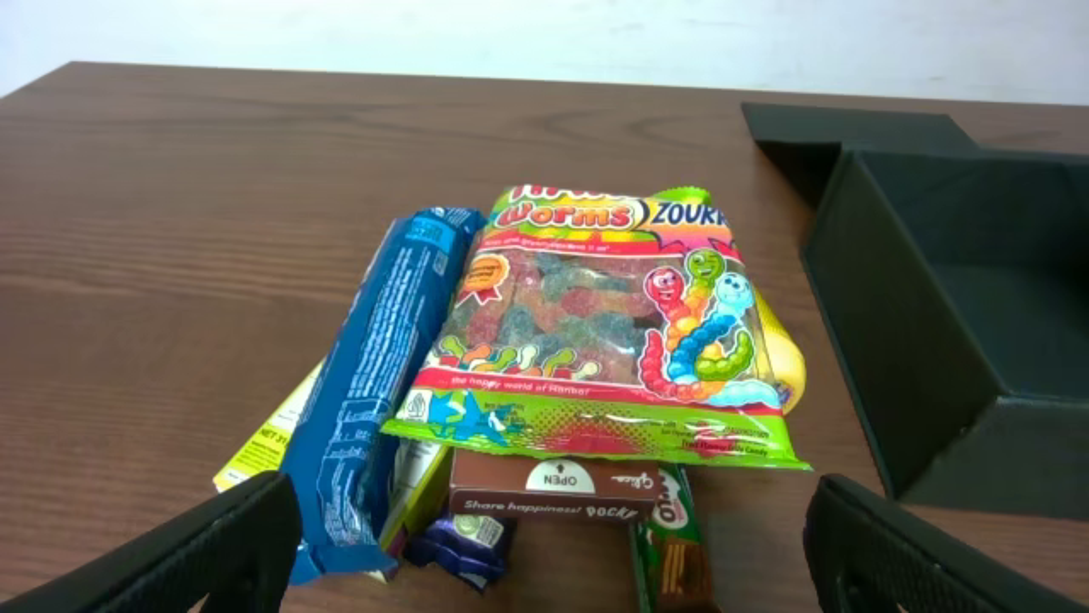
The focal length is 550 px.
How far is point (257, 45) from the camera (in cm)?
60.3
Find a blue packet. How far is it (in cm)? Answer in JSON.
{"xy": [337, 458], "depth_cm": 18.3}
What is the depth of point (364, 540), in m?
0.179
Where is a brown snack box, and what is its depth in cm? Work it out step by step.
Location: (504, 486)
Endpoints: (452, 481), (659, 494)
Apparent span = sqrt((659 - 452)^2 + (494 - 481)^2) = 207 px
True span: about 7.3 cm
Distance = focal length * true span / apparent span = 550 * 7.3 / 207 = 19.4 cm
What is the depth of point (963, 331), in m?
0.210
